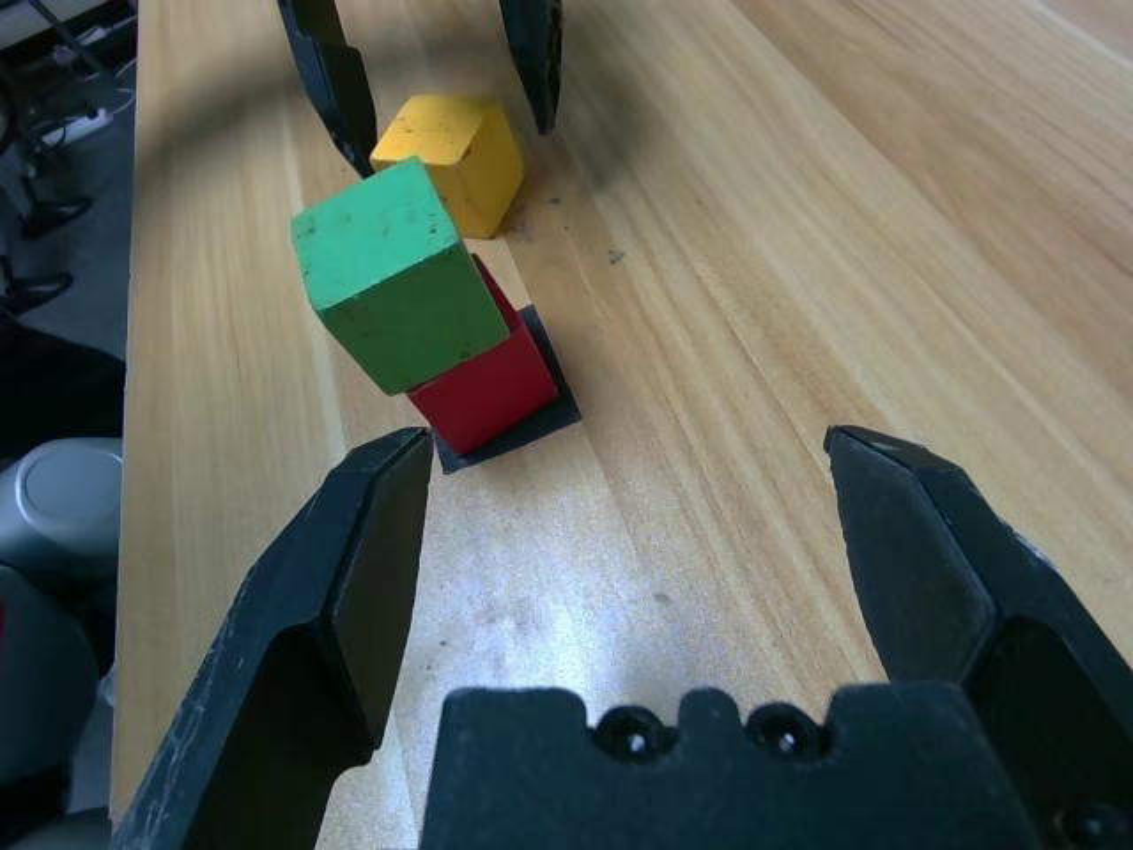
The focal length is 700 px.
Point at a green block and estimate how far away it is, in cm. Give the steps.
Pixel: (392, 278)
Edges: (345, 191), (439, 374)
Apparent size = √((439 − 345)² + (374 − 191)²) = 206 px
Actual size ≈ 5.7 cm
Depth = focal length × actual size ÷ apparent size = 700 × 5.7 ÷ 206 = 19.4 cm
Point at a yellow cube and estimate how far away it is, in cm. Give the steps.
Pixel: (462, 140)
Edges: (402, 110), (513, 195)
Apparent size = √((513 − 402)² + (195 − 110)²) = 140 px
Actual size ≈ 5.5 cm
Depth = focal length × actual size ÷ apparent size = 700 × 5.5 ÷ 140 = 27.5 cm
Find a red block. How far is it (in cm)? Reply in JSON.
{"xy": [498, 388], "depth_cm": 22.0}
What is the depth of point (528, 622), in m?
0.20
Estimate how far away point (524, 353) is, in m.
0.21
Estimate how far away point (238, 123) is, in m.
0.38
